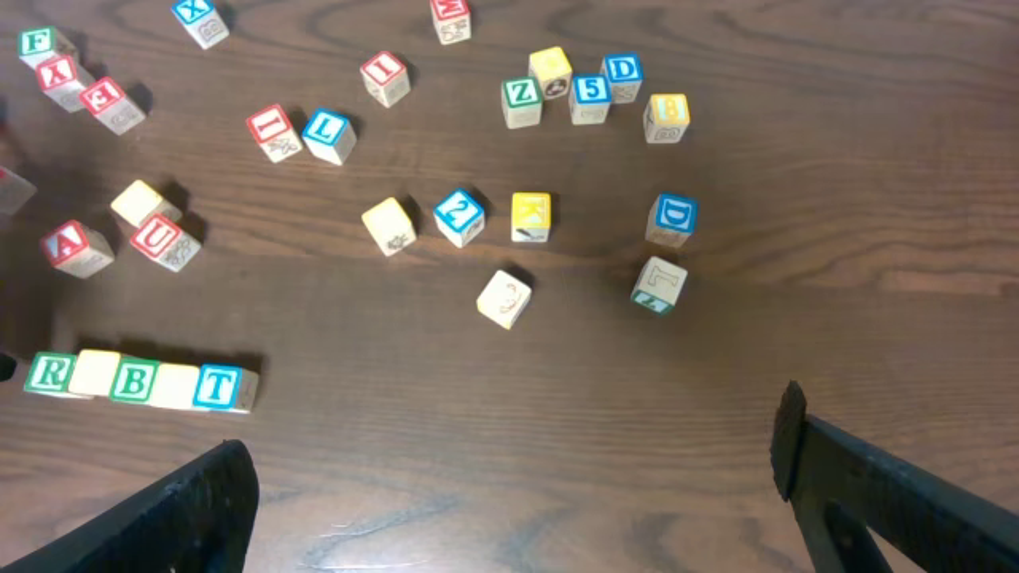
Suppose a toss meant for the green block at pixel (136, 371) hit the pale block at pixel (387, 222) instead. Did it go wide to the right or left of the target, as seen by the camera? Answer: right
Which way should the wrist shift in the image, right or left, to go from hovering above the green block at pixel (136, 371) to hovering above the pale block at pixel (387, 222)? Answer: right
